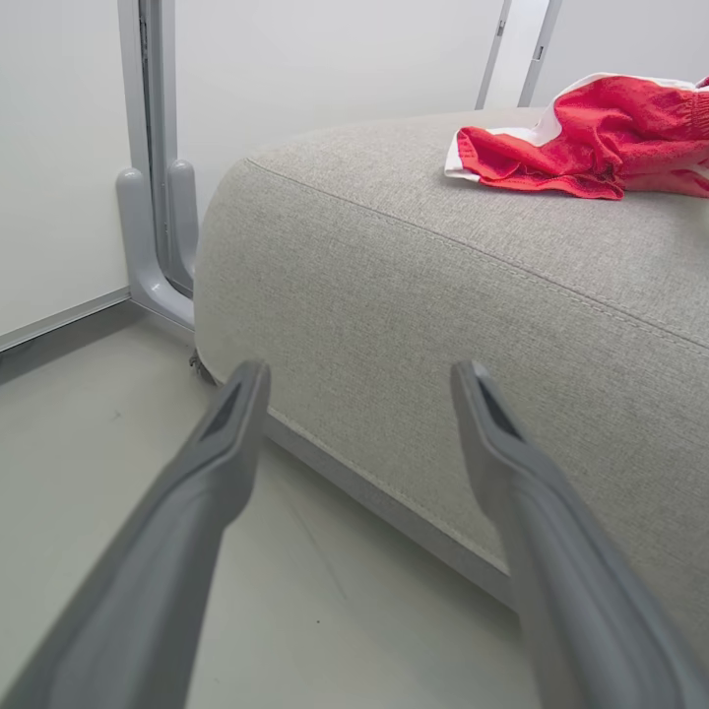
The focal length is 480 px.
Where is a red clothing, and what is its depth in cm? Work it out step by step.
Pixel: (624, 136)
Edge pixels: (609, 74), (626, 190)
Size in pixels = √((626 - 609)² + (190 - 74)²) = 117 px
True size ≈ 8.6 cm
Depth = focal length × true size / size in pixels = 480 × 8.6 / 117 = 35.3 cm
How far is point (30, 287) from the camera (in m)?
0.545
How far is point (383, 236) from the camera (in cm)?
33.4
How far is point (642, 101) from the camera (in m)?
0.338
